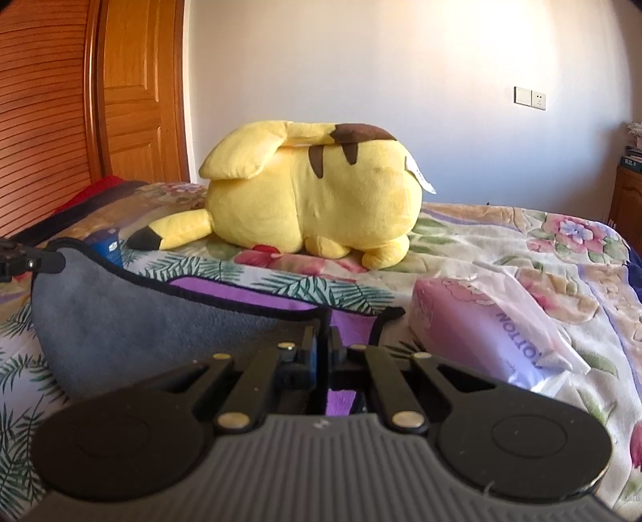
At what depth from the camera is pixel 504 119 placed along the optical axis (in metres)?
1.076

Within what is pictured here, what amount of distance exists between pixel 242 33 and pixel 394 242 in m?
1.604

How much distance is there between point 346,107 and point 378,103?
165 mm

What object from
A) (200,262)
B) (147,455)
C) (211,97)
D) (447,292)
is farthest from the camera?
(211,97)

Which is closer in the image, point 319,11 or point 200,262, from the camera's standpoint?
point 200,262

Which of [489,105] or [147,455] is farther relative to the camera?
[489,105]

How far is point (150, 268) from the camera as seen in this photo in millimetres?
406

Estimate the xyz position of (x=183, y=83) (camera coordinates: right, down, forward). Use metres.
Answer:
(-0.870, -1.125, 1.458)

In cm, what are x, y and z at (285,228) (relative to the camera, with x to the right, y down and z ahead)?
(-6.0, -5.6, 47.1)

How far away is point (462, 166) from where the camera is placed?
1.255m

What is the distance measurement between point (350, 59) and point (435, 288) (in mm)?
1380

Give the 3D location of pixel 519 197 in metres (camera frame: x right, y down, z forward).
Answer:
(0.962, -0.325, 1.206)

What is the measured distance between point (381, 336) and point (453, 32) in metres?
1.441

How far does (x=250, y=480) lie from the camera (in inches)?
1.54

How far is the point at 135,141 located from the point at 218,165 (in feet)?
4.229

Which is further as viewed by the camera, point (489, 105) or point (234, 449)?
point (489, 105)

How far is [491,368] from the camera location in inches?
6.82

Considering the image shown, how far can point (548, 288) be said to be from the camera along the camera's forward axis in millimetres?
376

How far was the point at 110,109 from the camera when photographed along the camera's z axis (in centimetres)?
105.2

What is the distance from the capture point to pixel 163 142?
1.473 m

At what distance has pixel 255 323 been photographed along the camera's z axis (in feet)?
0.539

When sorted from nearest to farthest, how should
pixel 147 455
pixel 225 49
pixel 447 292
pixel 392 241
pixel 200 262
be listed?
pixel 147 455 → pixel 447 292 → pixel 200 262 → pixel 392 241 → pixel 225 49

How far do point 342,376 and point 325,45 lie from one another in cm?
157.3
